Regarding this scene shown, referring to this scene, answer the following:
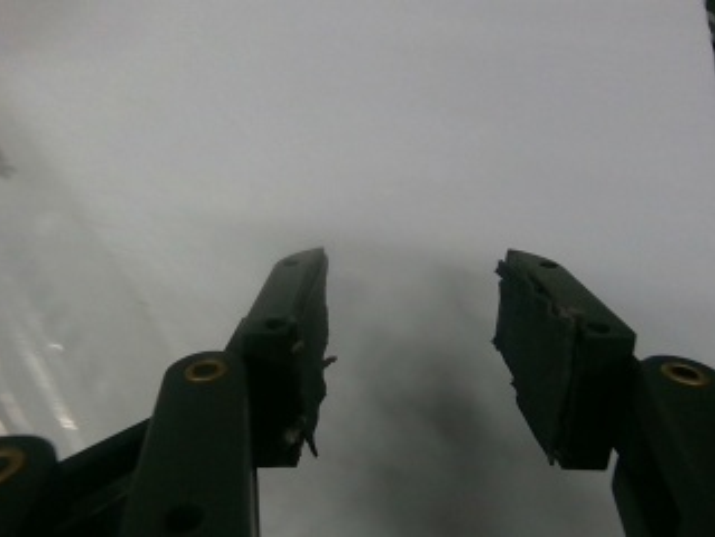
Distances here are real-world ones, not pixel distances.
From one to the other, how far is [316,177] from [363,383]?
69 mm

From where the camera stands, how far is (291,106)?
0.571ft

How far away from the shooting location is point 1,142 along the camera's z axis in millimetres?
172

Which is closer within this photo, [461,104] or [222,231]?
[222,231]

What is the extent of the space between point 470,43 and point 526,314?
0.141m

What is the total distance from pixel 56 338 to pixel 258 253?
0.194 ft

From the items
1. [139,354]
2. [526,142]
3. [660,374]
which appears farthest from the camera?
[526,142]

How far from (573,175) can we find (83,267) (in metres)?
0.154

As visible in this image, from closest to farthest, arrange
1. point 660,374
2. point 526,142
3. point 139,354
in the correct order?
point 660,374, point 139,354, point 526,142

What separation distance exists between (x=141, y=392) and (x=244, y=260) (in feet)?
0.147

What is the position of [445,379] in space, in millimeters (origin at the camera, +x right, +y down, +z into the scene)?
(23, 28, 125)

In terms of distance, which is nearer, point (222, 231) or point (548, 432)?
point (548, 432)

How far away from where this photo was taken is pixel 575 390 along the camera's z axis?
7.1 centimetres

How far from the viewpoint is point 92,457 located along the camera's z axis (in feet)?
0.209

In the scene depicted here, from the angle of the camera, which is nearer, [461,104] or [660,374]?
[660,374]

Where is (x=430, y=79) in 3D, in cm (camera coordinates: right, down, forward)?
(2.7, -7.0, 17.9)

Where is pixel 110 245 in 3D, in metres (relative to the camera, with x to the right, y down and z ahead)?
(-0.075, -0.007, 0.149)

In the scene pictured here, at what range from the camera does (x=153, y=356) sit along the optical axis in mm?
131

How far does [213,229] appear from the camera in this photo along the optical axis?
15.0cm

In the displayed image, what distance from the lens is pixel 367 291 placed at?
0.137m

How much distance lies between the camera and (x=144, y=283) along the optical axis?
0.464 ft

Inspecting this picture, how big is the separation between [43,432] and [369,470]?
82 millimetres

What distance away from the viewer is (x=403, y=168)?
0.519 ft
